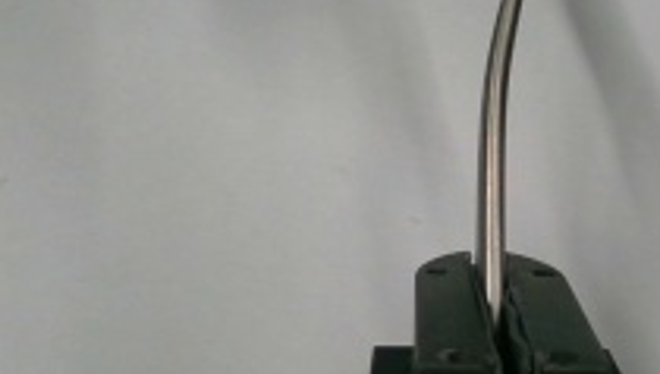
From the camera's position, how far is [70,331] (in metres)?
0.159

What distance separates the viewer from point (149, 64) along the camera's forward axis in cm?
18.9

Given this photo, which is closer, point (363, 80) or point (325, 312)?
point (325, 312)

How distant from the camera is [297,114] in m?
0.173

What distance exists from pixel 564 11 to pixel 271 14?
7.5cm

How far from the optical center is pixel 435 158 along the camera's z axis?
159 millimetres

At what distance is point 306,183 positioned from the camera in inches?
6.43

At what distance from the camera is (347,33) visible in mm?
180

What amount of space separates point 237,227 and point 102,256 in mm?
33

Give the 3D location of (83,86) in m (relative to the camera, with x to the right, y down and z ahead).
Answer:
(-0.063, -0.025, 0.190)

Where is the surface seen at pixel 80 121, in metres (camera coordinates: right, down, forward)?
(-0.063, -0.016, 0.185)

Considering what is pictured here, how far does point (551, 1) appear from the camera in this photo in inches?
6.78

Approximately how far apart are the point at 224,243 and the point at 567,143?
0.082 meters

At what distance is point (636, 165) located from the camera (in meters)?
0.148

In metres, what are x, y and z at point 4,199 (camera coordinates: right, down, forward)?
(-0.079, 0.004, 0.179)

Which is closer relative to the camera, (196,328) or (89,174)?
(196,328)

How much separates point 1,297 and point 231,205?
0.057 m

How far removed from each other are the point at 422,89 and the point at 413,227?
3.7 cm

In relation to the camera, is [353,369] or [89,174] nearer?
[353,369]

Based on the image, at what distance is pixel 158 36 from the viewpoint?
19.3cm

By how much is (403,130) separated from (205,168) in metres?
0.049
